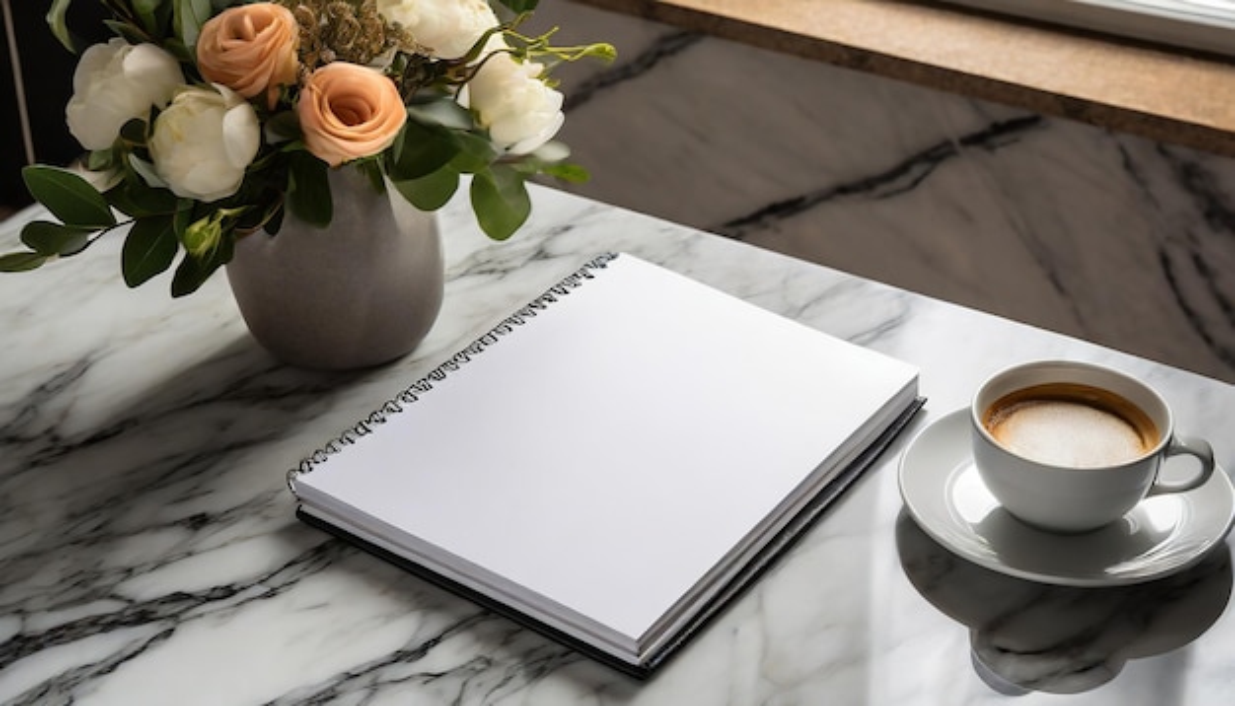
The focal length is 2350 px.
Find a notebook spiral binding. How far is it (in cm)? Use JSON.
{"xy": [448, 367], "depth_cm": 114.4}
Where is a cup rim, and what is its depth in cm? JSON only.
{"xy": [1074, 365], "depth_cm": 106.3}
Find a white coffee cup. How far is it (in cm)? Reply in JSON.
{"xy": [1076, 444], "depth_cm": 103.9}
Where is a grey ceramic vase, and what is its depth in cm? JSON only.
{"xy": [342, 281], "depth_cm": 113.7}
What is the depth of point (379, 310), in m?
1.152
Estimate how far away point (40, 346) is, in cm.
121.1
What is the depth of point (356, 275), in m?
1.137
